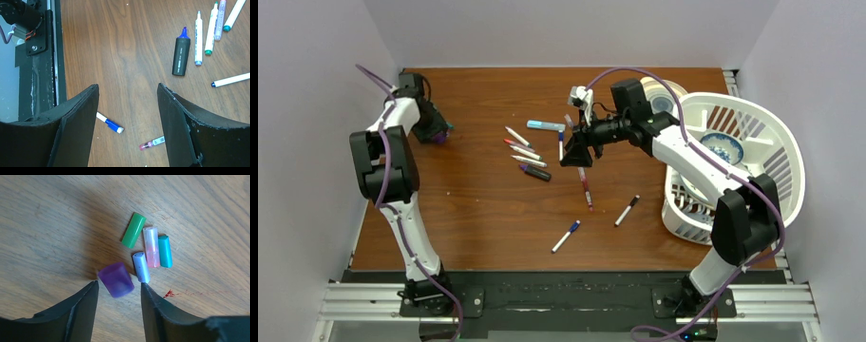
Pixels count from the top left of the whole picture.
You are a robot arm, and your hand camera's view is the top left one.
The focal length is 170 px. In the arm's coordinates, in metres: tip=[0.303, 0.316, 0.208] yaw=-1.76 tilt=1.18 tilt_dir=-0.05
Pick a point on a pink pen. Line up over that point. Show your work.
Pink pen: at (152, 143)
Spot straight below the gripper: (159, 103)
Error right in the image ≈ -0.015 m
Error up in the image ≈ -0.072 m
Image right, in the arm's axes = (cos(yaw), sin(yaw)) = (cos(-1.76), sin(-1.76)) = (-0.188, -0.982)
Image up, in the arm's axes = (-sin(yaw), cos(yaw)) = (0.982, -0.188)
Move = error right × image right + error up × image up = -0.015 × (-0.188, -0.982) + (-0.072) × (0.982, -0.188) = (-0.068, 0.028) m
Goal = tip + move = (0.303, 0.316) + (-0.068, 0.028) = (0.235, 0.344) m
Distance to move = √((-0.068)² + 0.028²) = 0.074 m
Lined up to begin with (within 0.02 m)? 0.074 ≥ 0.02, so no
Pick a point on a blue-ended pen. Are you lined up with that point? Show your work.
Blue-ended pen: at (110, 123)
Spot straight below the gripper: (159, 103)
Error right in the image ≈ -0.100 m
Error up in the image ≈ -0.038 m
Image right, in the arm's axes = (cos(yaw), sin(yaw)) = (cos(-1.76), sin(-1.76)) = (-0.188, -0.982)
Image up, in the arm's axes = (-sin(yaw), cos(yaw)) = (0.982, -0.188)
Move = error right × image right + error up × image up = -0.100 × (-0.188, -0.982) + (-0.038) × (0.982, -0.188) = (-0.019, 0.105) m
Goal = tip + move = (0.303, 0.316) + (-0.019, 0.105) = (0.284, 0.421) m
Distance to move = √((-0.019)² + 0.105²) = 0.107 m
Lined up (within 0.02 m)? 0.107 ≥ 0.02, so no
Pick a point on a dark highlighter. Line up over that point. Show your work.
Dark highlighter: at (182, 53)
Spot straight below the gripper: (159, 103)
Error right in the image ≈ 0.050 m
Error up in the image ≈ 0.091 m
Image right, in the arm's axes = (cos(yaw), sin(yaw)) = (cos(-1.76), sin(-1.76)) = (-0.188, -0.982)
Image up, in the arm's axes = (-sin(yaw), cos(yaw)) = (0.982, -0.188)
Move = error right × image right + error up × image up = 0.050 × (-0.188, -0.982) + 0.091 × (0.982, -0.188) = (0.080, -0.066) m
Goal = tip + move = (0.303, 0.316) + (0.080, -0.066) = (0.383, 0.250) m
Distance to move = √(0.080² + (-0.066)²) = 0.104 m
Lined up to begin with (within 0.02 m)? 0.104 ≥ 0.02, so no
